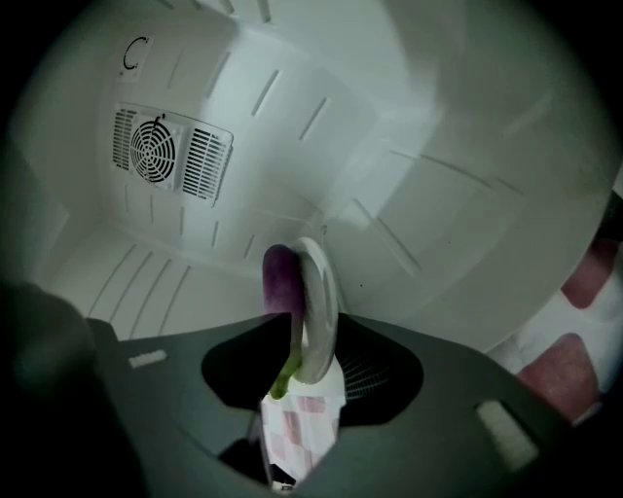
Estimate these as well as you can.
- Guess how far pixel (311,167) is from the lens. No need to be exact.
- 7 in
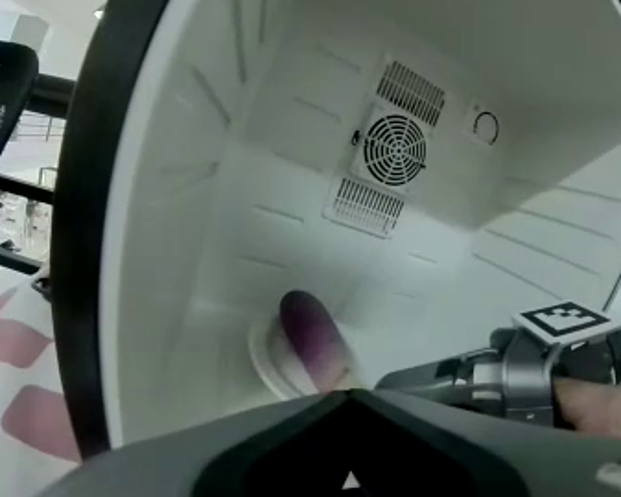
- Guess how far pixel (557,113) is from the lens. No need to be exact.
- 10 in
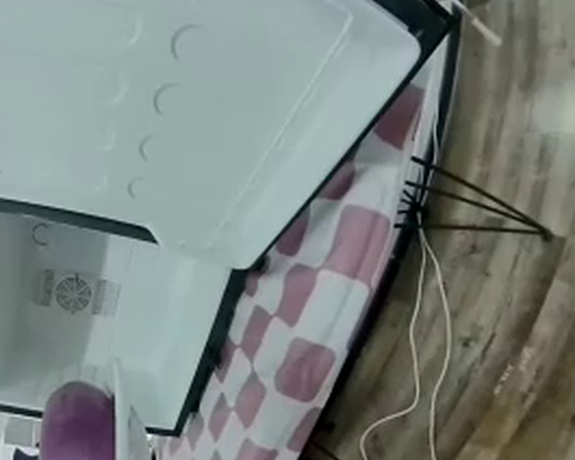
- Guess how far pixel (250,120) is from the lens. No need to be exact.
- 15 in
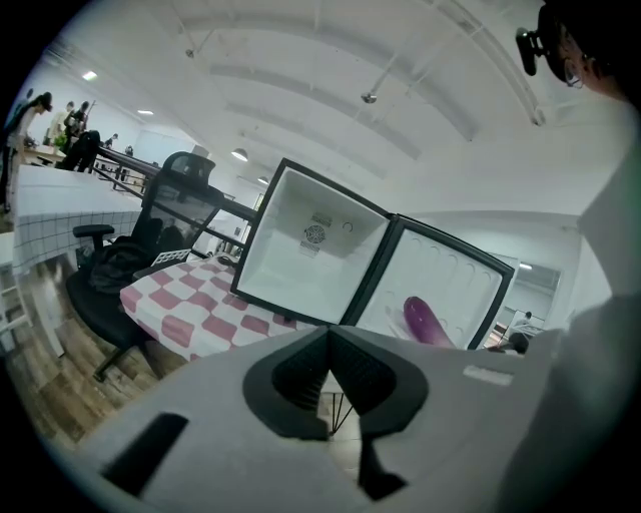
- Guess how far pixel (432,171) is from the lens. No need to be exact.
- 94 in
